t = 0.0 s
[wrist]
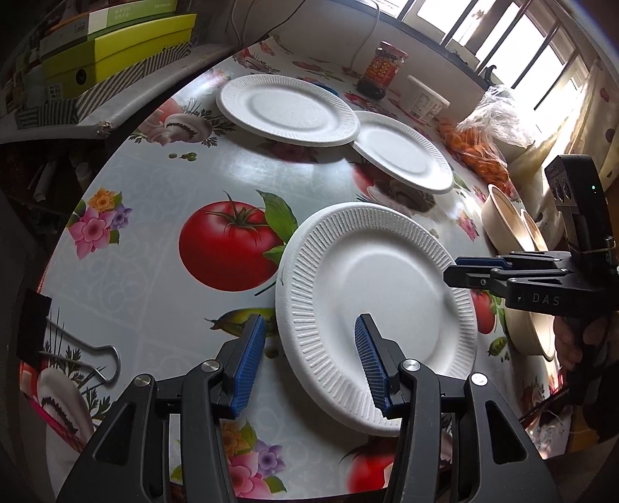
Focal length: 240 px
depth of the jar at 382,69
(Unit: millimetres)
348 millimeters.

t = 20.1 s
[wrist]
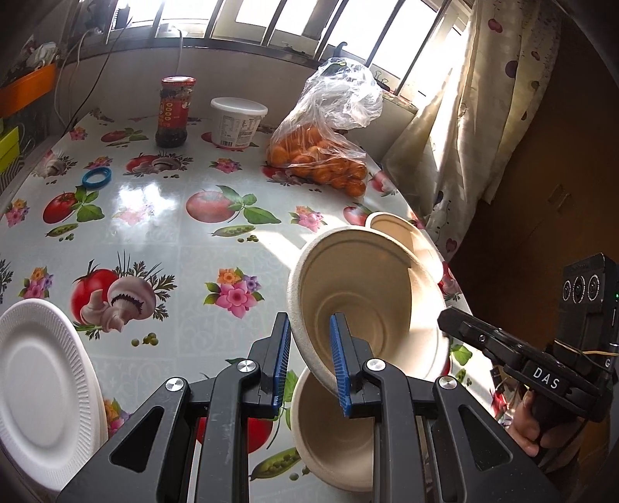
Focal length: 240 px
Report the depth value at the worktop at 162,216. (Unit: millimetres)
255 millimeters.

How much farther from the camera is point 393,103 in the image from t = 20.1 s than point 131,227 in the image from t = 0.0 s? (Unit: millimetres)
460 millimeters.

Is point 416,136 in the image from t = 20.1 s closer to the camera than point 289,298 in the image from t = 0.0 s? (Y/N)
N.

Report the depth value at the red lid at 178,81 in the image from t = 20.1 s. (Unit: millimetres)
274 millimeters.

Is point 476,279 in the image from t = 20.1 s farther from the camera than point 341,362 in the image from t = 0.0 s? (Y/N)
Y.

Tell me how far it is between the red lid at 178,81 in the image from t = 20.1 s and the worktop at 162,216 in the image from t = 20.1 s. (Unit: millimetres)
255 millimeters.

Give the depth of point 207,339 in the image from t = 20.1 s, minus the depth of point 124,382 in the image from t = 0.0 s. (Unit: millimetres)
104 millimeters.

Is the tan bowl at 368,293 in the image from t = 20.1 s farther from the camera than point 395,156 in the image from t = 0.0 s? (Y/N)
N.

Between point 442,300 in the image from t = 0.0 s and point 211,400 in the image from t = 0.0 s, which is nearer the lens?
Point 211,400 in the image from t = 0.0 s.

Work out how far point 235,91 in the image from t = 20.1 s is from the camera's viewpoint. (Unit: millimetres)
456 millimeters.

